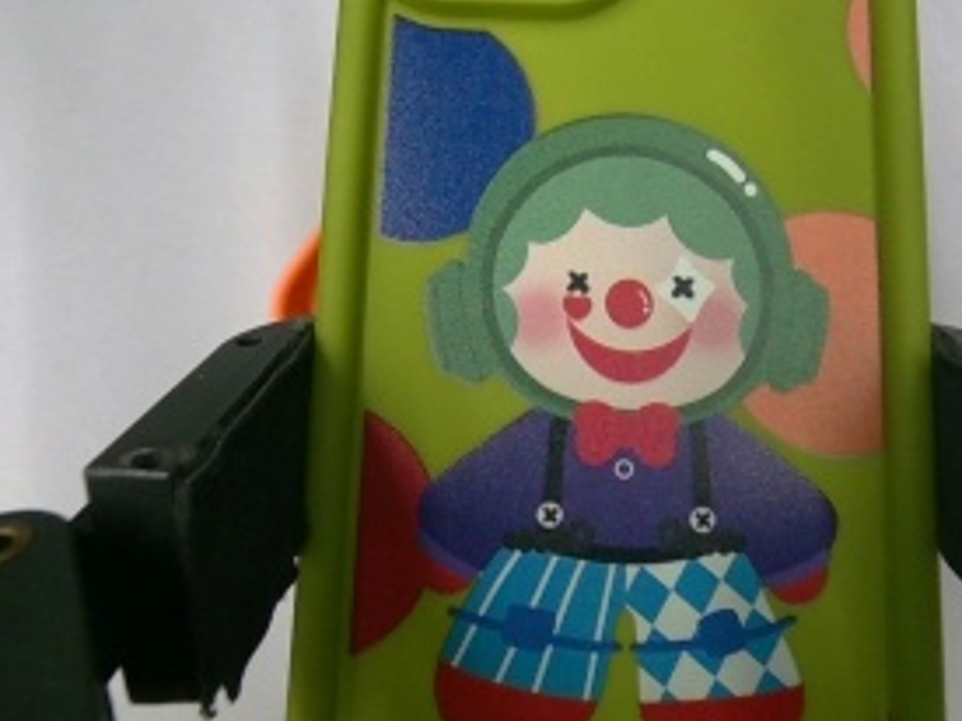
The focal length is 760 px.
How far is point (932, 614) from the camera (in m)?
0.07
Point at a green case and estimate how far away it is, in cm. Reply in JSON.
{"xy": [624, 540], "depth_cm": 7.6}
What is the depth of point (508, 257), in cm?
8.1
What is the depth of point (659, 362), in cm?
7.9
